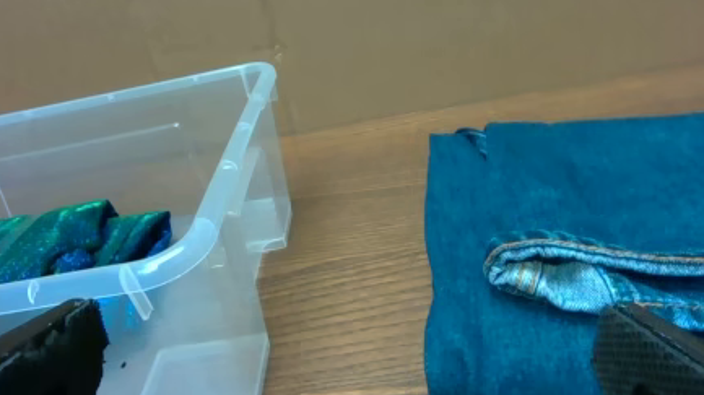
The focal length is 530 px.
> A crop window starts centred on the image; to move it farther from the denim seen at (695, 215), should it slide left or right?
left
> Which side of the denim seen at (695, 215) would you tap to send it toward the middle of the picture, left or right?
right
